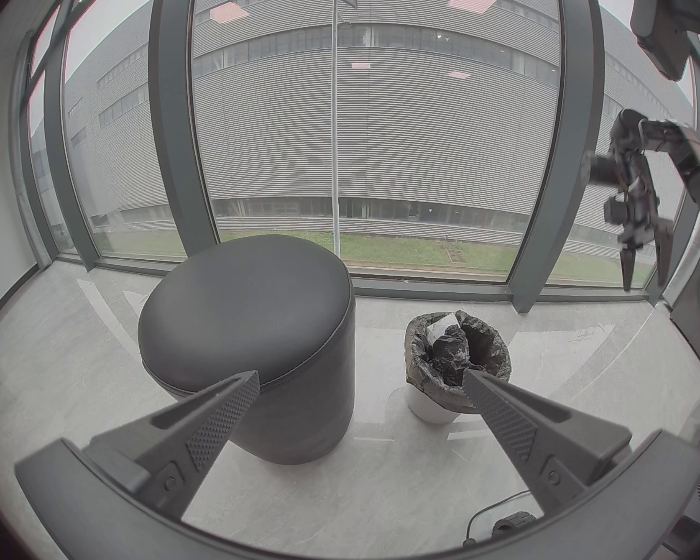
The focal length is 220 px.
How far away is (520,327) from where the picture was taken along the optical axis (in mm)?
752

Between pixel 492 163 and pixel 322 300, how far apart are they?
78.7 cm

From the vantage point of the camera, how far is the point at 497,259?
0.845 metres

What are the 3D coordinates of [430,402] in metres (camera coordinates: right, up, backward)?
(0.182, -0.286, -0.451)

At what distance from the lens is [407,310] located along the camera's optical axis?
85.9 cm

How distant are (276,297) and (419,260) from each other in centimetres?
75.0

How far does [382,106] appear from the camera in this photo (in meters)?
0.573

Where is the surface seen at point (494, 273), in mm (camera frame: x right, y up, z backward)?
(665, 24, -887)

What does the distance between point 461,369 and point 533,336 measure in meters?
0.590

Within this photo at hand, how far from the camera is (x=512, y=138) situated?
0.555 metres

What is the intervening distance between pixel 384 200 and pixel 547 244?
649 mm

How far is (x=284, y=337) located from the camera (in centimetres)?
21.4

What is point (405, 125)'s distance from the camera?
0.600 m

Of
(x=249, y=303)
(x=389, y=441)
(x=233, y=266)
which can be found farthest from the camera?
(x=389, y=441)

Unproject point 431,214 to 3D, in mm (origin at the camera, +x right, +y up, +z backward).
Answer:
(310, 245, -771)

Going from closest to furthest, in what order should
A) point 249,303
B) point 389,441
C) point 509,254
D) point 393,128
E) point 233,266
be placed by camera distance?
point 249,303, point 233,266, point 389,441, point 393,128, point 509,254

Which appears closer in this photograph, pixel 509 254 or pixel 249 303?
pixel 249 303

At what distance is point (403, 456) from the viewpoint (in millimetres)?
449

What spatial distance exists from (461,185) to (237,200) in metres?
0.889

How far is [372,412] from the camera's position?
549 millimetres

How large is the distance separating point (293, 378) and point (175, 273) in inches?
10.20

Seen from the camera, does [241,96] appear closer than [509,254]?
Yes
